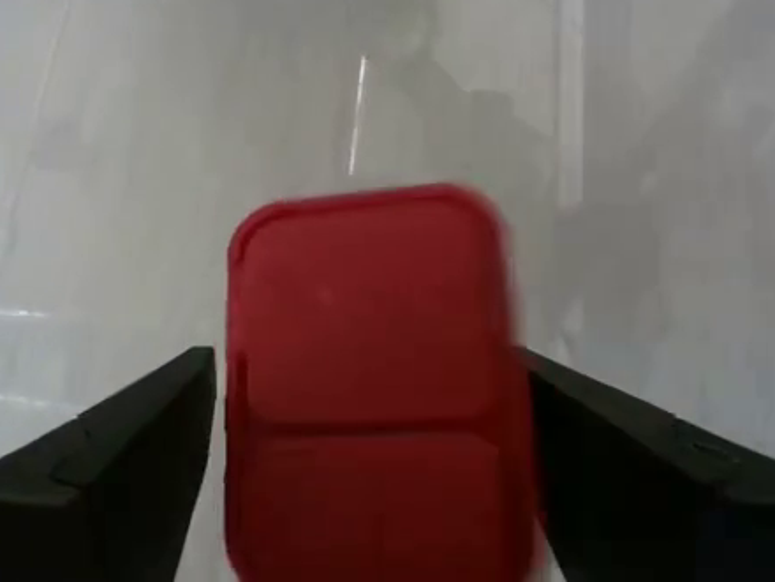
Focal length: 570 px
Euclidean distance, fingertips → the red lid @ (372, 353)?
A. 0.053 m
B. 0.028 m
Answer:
B
